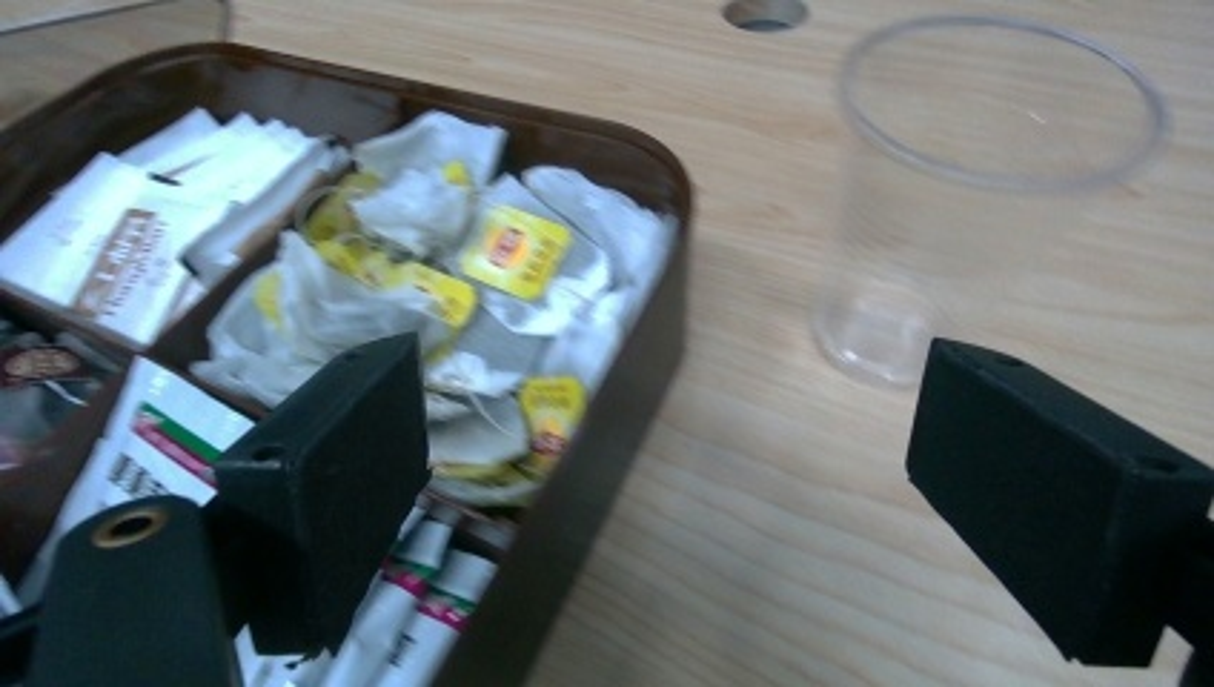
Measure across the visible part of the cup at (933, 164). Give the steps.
True span: about 6.2 cm
Endpoints: (841, 72), (1027, 258)
Span in pixels = sqrt((1027 - 841)^2 + (258 - 72)^2) = 263 px
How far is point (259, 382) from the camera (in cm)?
16.6
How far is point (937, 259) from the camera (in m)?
0.150
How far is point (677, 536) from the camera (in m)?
0.181
